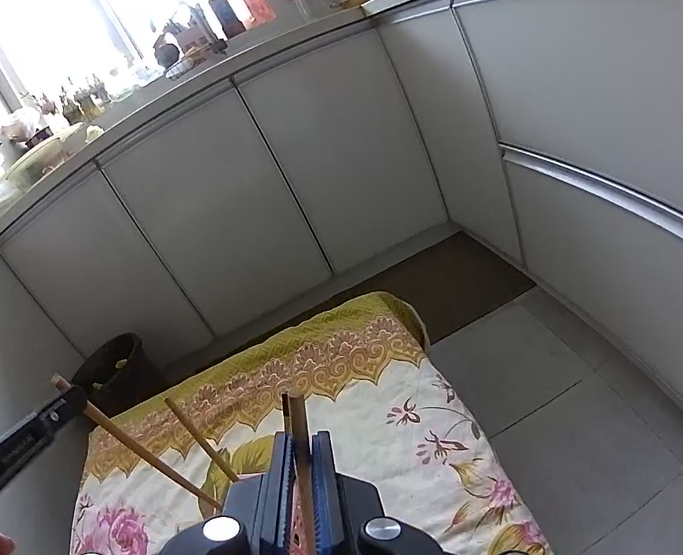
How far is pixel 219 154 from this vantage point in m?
1.034

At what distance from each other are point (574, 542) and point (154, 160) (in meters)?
1.210

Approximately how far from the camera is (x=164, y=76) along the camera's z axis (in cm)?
134.7

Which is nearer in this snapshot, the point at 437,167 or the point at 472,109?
the point at 472,109

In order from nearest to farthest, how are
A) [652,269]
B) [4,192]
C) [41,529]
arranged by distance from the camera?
[652,269] < [41,529] < [4,192]

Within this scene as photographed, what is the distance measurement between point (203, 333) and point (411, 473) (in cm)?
94.3

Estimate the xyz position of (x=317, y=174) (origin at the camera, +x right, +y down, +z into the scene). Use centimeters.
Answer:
(-6.0, -27.9, 113.5)

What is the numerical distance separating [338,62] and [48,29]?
1257 mm

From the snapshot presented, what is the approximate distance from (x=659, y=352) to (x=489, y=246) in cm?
65.4

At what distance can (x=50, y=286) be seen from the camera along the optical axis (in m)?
1.019

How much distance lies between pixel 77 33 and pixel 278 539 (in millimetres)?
1888

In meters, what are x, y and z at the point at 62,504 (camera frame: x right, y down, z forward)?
(-0.623, 0.491, 0.702)

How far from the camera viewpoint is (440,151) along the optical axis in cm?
110.9

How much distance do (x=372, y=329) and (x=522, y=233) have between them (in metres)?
0.493

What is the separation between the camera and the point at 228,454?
1.761ft

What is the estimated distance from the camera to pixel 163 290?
113.4 cm

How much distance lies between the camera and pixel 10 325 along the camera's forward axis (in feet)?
2.810

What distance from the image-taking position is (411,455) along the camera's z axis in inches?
17.34

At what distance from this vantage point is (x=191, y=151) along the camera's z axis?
101.0 cm

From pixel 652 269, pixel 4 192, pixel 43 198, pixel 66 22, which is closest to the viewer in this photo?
pixel 652 269

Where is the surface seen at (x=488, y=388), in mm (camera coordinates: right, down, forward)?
(317, 226, 849)

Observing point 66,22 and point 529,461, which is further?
point 66,22

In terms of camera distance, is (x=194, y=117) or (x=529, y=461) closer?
(x=529, y=461)
